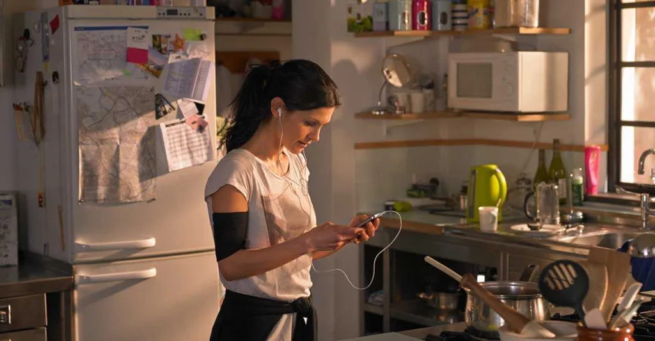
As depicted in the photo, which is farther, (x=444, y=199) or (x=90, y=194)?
(x=444, y=199)

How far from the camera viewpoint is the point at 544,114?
14.2 feet

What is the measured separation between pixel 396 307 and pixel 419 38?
127 centimetres

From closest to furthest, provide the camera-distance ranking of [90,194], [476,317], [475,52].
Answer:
[476,317]
[90,194]
[475,52]

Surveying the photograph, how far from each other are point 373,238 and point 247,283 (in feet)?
6.73

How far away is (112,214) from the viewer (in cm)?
377

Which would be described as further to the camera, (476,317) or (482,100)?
(482,100)

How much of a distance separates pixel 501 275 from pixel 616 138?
0.93 m

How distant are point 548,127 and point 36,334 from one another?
2.40m

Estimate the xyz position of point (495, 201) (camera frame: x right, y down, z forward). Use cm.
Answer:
(73, 13, 422)

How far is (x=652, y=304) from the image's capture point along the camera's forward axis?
2.45 meters

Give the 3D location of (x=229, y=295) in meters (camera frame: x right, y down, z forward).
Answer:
(-0.25, 0.32, 2.49)

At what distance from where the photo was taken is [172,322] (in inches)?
156

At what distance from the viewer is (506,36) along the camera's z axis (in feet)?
14.7

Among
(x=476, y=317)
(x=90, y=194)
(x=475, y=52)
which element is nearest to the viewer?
(x=476, y=317)

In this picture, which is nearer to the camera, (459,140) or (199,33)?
(199,33)

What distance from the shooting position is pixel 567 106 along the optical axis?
4367 mm

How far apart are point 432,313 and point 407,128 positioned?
38.2 inches

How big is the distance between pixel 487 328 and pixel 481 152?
9.37 feet

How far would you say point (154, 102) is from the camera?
12.6 ft

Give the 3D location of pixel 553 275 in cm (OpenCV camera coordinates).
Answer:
(42, 19, 181)

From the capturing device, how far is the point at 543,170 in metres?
4.41

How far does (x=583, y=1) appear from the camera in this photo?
4.25 m
